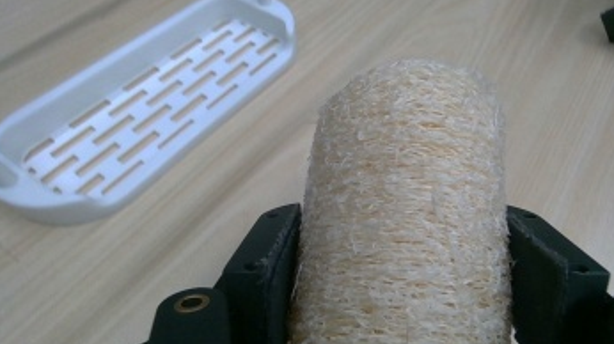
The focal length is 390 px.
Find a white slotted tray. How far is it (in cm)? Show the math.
Pixel: (80, 149)
Endpoints: (2, 199), (291, 22)
Size in the image = √((291 − 2)² + (199 − 22)²) = 339 px
Physical size ≈ 15.6 cm
Distance = focal length × physical size / size in the image = 390 × 15.6 / 339 = 17.9 cm
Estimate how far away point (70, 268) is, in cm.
15.3
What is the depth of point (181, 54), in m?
0.217
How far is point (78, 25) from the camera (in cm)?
22.9
